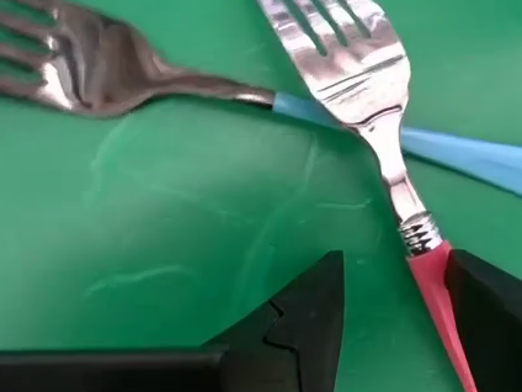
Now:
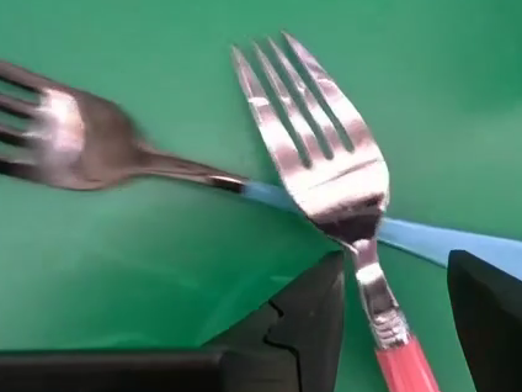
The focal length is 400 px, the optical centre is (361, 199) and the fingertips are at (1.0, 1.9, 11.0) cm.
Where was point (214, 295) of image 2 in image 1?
[254, 220]
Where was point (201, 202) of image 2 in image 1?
[227, 122]
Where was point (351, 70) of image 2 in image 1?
out of view
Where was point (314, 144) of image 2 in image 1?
[335, 45]
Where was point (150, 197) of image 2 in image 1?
[174, 120]
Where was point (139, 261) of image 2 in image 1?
[169, 190]
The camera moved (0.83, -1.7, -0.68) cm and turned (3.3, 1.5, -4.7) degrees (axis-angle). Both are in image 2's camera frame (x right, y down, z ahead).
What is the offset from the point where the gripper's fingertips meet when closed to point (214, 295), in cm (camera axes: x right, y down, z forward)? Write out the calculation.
In image 1: (254, 220)
Lens distortion: small
With the camera's turn undone = (254, 220) rotated by (-3.3, -1.5, 4.7) degrees = (240, 234)
Disparity in y = 234 - 295 = -61 px
Pixels from centre = 234 - 199 = 35 px
Depth = (focal length * move down - pixels from centre * move ahead) / disparity = (400 * (-1.7) - 35 * (-0.68)) / (-61) = (-680 - (-23.8)) / (-61) = -656.2 / (-61) = 10.8 cm
Right of the camera = (x - centre x) * depth / focal length = (214 - 361) * 10.8 / 400 = -4.0 cm
Down from the camera = (y - centre y) * depth / focal length = (295 - 199) * 10.8 / 400 = 2.6 cm
Offset = (right, down, depth) - fingertips = (-4.0, 2.6, 10.8) - (1.0, 1.9, 11.0) = (-5.0, 0.7, -0.2) cm
Between the fingers? maybe
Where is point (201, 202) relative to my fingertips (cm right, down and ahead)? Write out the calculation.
In image 1: (227, 122)
Lens distortion: small
With the camera's turn undone = (227, 122) rotated by (-3.3, -1.5, 4.7) degrees = (223, 134)
Disparity in y = 134 - 202 = -68 px
Pixels from centre = 134 - 199 = -65 px
Depth = (focal length * move down - pixels from centre * move ahead) / disparity = (400 * (-1.7) - (-65) * (-0.68)) / (-68) = (-680 - 44.2) / (-68) = -724.2 / (-68) = 10.7 cm
Right of the camera = (x - centre x) * depth / focal length = (201 - 361) * 10.7 / 400 = -4.3 cm
Down from the camera = (y - centre y) * depth / focal length = (202 - 199) * 10.7 / 400 = 0.1 cm
Offset = (right, down, depth) - fingertips = (-4.3, 0.1, 10.7) - (1.0, 1.9, 11.0) = (-5.3, -1.8, -0.3) cm
Between the fingers? no
